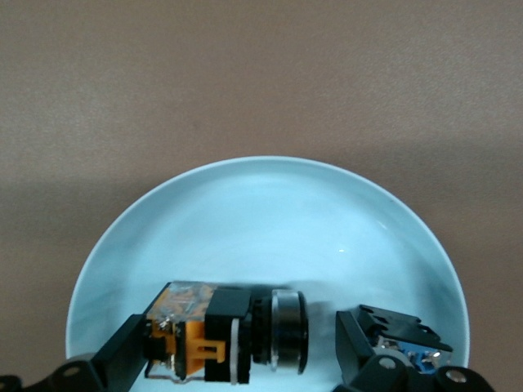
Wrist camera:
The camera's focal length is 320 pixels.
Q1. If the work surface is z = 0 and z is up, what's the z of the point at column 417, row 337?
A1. Its height is 2.4 centimeters.

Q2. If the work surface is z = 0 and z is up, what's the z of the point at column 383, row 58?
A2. It's 0.0 centimeters up.

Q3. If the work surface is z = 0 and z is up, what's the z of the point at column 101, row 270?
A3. It's 1.6 centimeters up.

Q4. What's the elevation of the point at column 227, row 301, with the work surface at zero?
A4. Its height is 2.7 centimeters.

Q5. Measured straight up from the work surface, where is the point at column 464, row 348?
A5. Its height is 2.1 centimeters.

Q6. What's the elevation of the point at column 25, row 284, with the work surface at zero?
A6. It's 0.0 centimeters up.

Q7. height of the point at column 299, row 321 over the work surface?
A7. It's 3.2 centimeters up.

